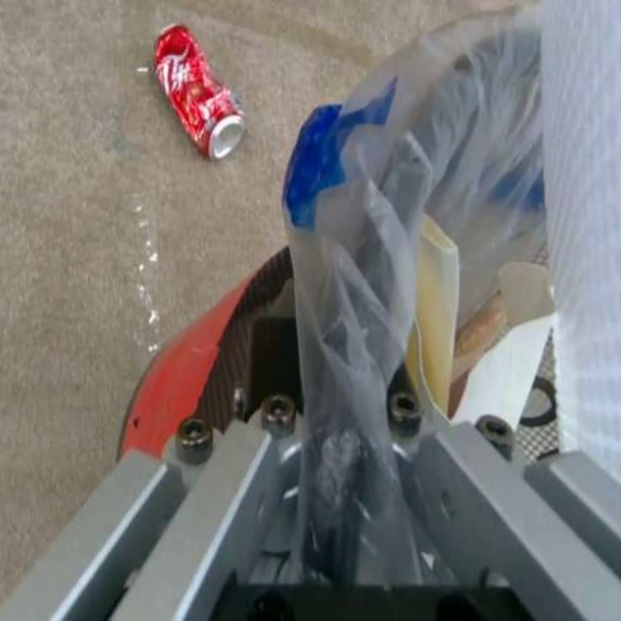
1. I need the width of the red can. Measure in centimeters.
6.1cm.
